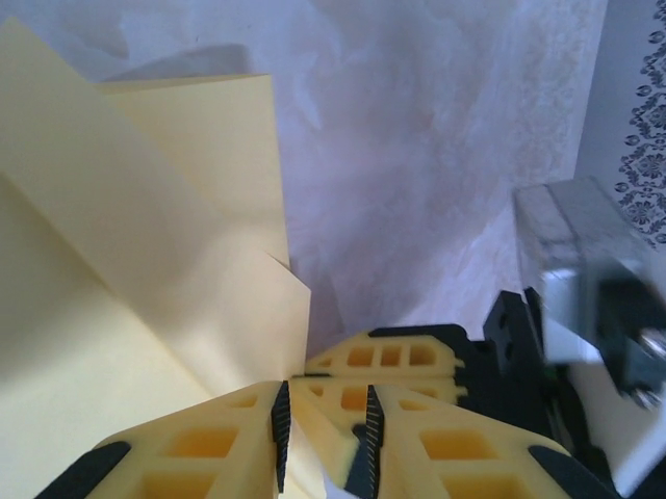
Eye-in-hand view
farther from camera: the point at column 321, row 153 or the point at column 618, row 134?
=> My answer is the point at column 618, row 134.
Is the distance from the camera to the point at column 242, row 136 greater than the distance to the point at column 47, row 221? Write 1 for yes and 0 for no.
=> 1
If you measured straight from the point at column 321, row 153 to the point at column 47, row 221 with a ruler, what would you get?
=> My estimate is 3.6 inches.
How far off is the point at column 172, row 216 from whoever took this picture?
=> I'd say 4.4 inches.
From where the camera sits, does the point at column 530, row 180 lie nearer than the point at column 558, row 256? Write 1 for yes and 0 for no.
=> 0
